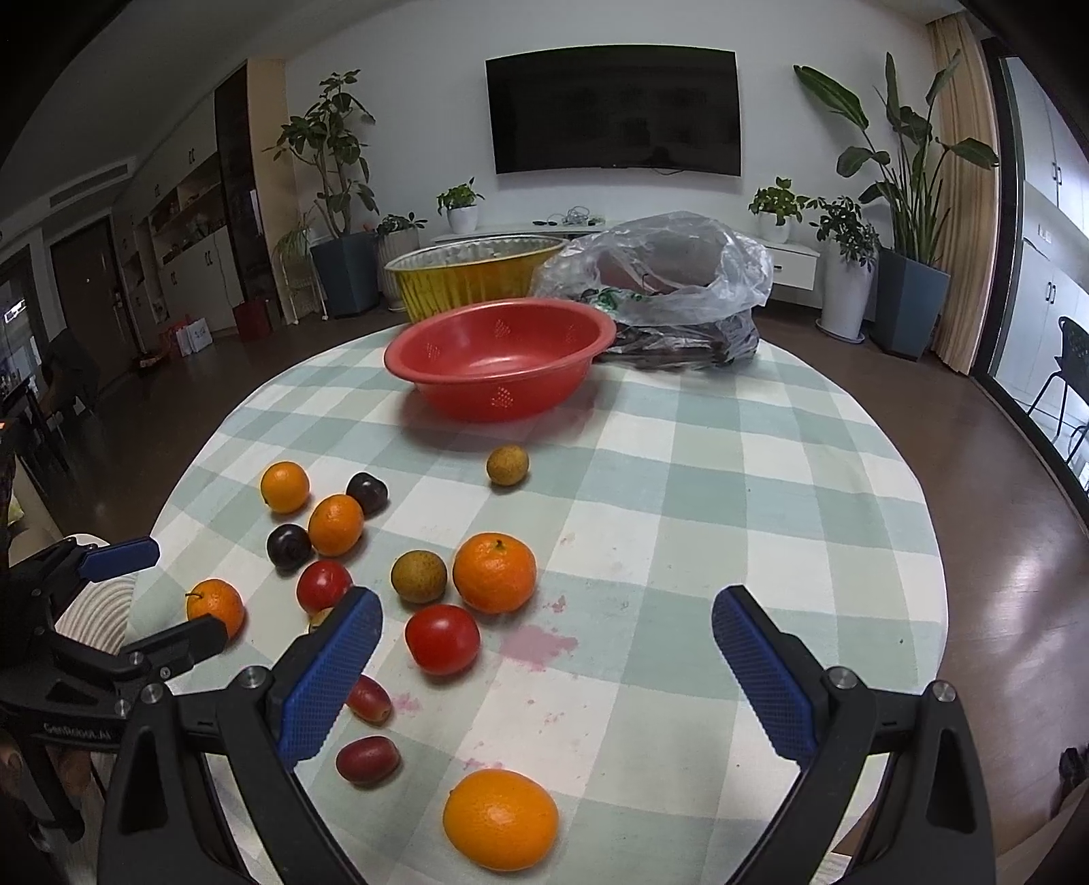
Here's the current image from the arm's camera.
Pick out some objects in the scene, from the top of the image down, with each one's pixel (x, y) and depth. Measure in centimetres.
- potted plant: [459, 202]; 191.8 cm
- potted plant: [774, 207]; 148.2 cm
- potted plant: [398, 235]; 202.4 cm
- potted plant: [291, 250]; 221.2 cm
- potted plant: [850, 259]; 141.8 cm
- yellow plastic basket: [434, 280]; 42.7 cm
- clear plastic bag: [680, 288]; 45.9 cm
- potted plant: [340, 300]; 234.7 cm
- red plastic basin: [499, 361]; 41.9 cm
- orange fruit: [284, 486]; 24.6 cm
- orange fruit: [336, 523]; 21.5 cm
- orange fruit: [493, 573]; 18.0 cm
- red tomato: [323, 583]; 18.4 cm
- red tomato: [442, 639]; 15.9 cm

